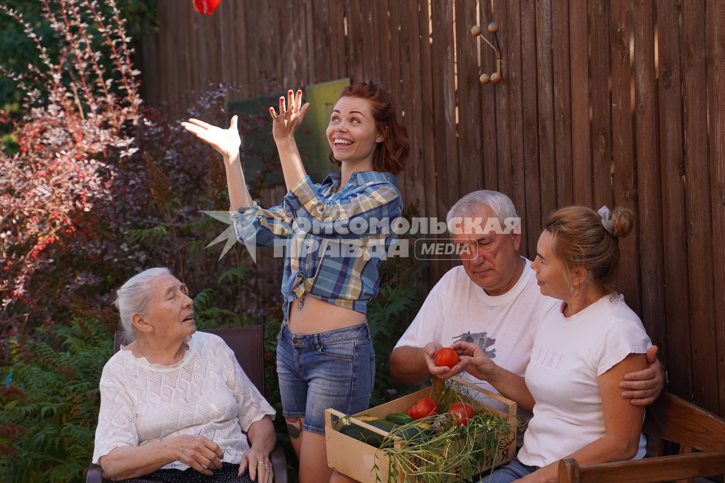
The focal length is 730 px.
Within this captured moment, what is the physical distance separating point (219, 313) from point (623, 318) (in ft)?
7.87

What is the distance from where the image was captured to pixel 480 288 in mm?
2889

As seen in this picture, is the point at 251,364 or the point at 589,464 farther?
the point at 251,364

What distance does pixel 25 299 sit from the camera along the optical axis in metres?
4.44

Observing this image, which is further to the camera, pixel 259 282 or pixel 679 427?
pixel 259 282

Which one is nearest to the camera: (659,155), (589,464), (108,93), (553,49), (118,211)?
(589,464)

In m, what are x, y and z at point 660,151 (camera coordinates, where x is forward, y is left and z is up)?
(2.56, -1.04, 0.31)

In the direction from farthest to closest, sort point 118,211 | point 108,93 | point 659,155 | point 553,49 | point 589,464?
point 108,93
point 118,211
point 553,49
point 659,155
point 589,464

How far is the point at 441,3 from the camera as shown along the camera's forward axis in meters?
3.87

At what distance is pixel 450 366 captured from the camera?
2482 mm

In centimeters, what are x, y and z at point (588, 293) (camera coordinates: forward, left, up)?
(236, -73, -17)

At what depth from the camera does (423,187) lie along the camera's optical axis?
4.15 metres

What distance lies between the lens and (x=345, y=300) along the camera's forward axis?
2.56m

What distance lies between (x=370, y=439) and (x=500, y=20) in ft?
6.92

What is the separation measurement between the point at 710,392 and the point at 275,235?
1573 millimetres

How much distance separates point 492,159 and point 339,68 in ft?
5.56

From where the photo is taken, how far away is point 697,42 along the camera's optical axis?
2.38 meters

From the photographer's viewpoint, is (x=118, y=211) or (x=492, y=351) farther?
(x=118, y=211)

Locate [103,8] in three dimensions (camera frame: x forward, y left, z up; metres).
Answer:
(7.23, 2.56, 2.30)

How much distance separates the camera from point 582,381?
2.25 m

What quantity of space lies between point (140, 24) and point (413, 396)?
20.0 feet

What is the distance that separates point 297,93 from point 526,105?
1.23m

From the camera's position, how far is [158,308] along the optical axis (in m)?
2.75
